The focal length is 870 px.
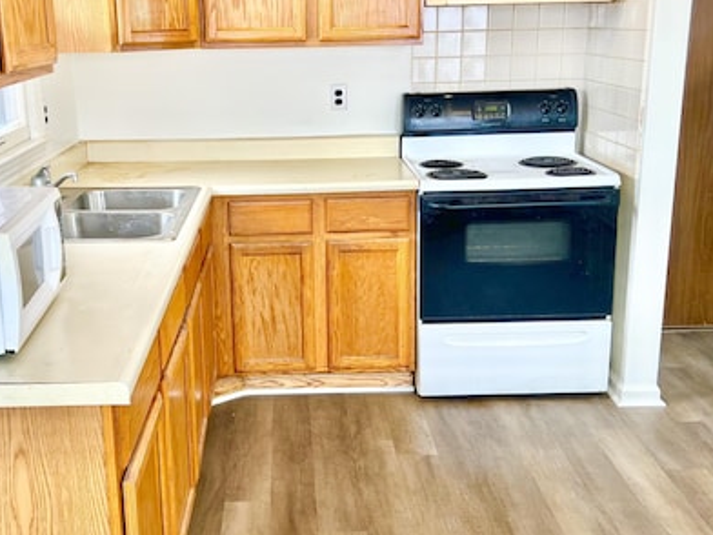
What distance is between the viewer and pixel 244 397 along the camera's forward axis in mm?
3562

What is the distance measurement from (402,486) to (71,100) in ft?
7.06

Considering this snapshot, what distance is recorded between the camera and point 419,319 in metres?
3.50

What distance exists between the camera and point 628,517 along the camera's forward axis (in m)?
2.77

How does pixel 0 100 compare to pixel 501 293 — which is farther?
pixel 501 293

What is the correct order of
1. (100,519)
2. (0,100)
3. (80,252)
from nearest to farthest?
(100,519) → (80,252) → (0,100)

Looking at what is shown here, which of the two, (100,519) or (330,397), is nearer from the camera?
(100,519)

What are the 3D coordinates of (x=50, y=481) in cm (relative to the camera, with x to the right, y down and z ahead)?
(-58, 41, 162)

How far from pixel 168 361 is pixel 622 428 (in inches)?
75.0

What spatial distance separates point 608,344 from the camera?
3548mm

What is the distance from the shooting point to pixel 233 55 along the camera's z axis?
376 cm

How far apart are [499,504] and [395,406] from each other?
0.78m

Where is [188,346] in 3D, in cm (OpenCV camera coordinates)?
(-51, 24, 259)

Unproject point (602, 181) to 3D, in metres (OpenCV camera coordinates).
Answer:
(0.94, -0.33, 3.38)

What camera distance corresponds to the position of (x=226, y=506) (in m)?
2.77

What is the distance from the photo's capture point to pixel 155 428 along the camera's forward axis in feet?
6.56

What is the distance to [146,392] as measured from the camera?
1940mm

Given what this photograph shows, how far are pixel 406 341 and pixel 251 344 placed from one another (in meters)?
0.63

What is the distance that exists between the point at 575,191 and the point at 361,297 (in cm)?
92

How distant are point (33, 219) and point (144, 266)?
50 cm

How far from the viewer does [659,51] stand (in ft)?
10.6

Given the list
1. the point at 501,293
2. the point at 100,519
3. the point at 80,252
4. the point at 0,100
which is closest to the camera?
the point at 100,519

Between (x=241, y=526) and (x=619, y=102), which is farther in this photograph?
(x=619, y=102)
